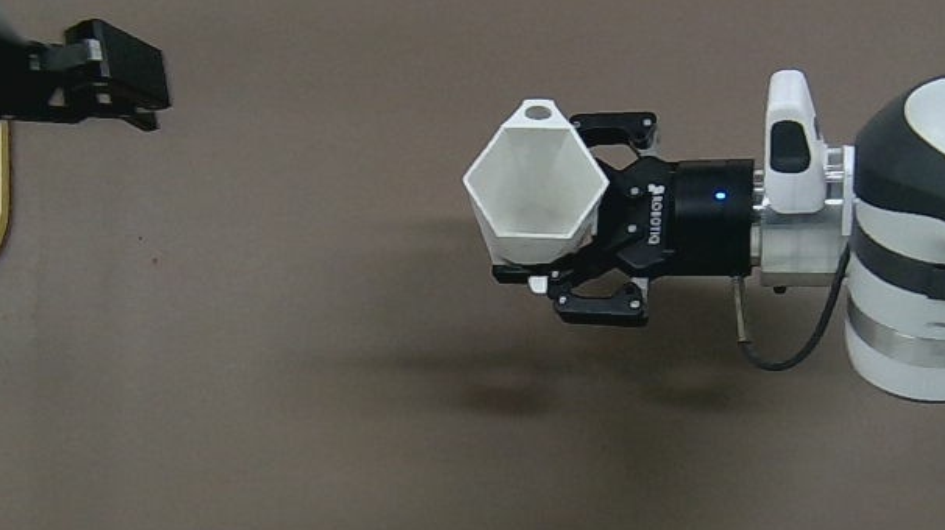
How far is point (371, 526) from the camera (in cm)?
84.3
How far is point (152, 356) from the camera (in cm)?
85.1
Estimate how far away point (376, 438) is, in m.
0.85
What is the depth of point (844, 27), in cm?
88.1
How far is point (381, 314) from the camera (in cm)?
85.6
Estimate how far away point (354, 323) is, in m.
0.85
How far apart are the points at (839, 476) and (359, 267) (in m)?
0.42
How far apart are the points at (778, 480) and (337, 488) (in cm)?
35.2
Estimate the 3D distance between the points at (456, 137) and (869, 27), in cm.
35.5
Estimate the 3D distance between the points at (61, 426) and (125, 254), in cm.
14.6
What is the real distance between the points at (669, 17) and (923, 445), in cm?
40.6
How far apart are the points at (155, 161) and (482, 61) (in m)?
0.28
